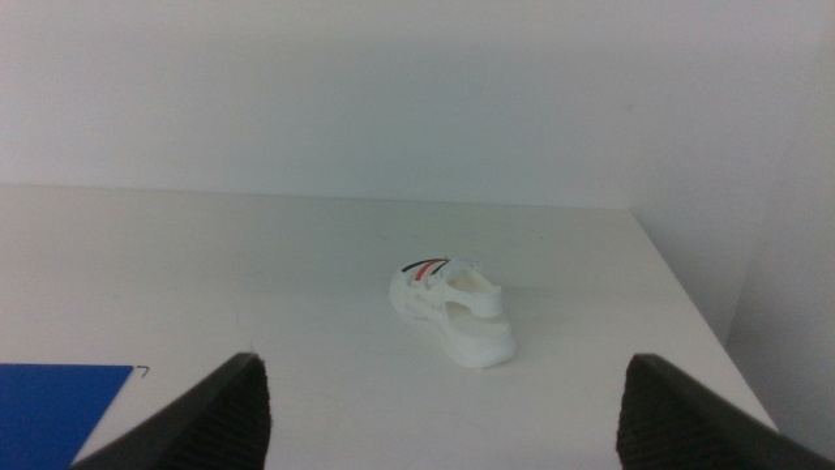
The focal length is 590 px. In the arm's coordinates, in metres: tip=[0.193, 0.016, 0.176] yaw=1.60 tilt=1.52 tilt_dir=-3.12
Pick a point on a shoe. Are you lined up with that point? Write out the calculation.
Shoe: pixel (449, 311)
Where the gripper would land if lowered vertically: below the image
Offset right in the image ≈ 0.017 m
Offset up in the image ≈ 0.261 m
Image right, in the arm's axes = (cos(yaw), sin(yaw)) = (cos(1.60), sin(1.60)) = (-0.029, 1.000)
Image up, in the arm's axes = (-sin(yaw), cos(yaw)) = (-1.000, -0.029)
Move = offset right × image right + offset up × image up = 0.017 × (-0.029, 1.000) + 0.261 × (-1.000, -0.029) = (-0.261, 0.009) m
Target = tip + move = (0.193, 0.016) + (-0.261, 0.009) = (-0.068, 0.025) m
Distance to move = √((-0.261)² + 0.009²) = 0.261 m
Lined up (within 0.02 m)? 0.261 ≥ 0.02, so no
